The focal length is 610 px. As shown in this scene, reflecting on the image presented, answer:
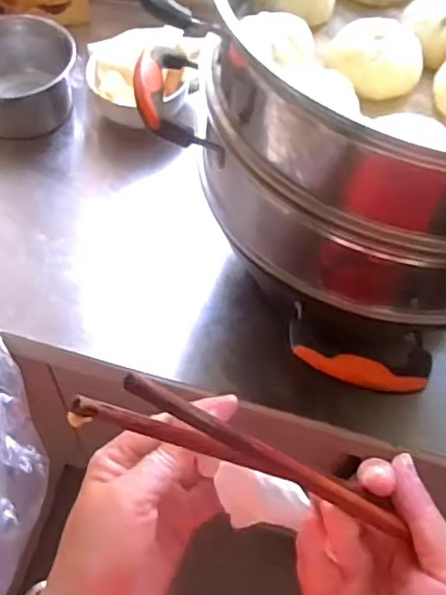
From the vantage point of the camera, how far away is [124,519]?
0.304 m

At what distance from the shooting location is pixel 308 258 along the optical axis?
0.525 m

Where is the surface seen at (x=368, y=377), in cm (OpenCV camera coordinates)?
(9.6, 5.2, 43.1)

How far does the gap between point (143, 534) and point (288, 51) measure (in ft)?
1.074

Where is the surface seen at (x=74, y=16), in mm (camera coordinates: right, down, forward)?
(-216, -408, 840)

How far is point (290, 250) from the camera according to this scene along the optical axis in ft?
1.717

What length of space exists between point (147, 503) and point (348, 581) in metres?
0.100

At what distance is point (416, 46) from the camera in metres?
0.445

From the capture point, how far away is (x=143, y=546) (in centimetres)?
31.2

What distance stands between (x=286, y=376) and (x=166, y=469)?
326 millimetres

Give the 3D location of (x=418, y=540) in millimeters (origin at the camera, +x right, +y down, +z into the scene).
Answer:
(90, 113, 309)

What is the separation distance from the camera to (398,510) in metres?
0.313

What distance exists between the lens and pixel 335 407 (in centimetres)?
62.9

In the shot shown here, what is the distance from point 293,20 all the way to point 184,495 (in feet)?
1.097

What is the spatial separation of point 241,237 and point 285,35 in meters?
0.160

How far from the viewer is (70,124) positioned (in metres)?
0.789

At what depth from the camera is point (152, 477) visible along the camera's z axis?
0.315 m

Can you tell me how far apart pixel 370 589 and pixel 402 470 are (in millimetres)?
60
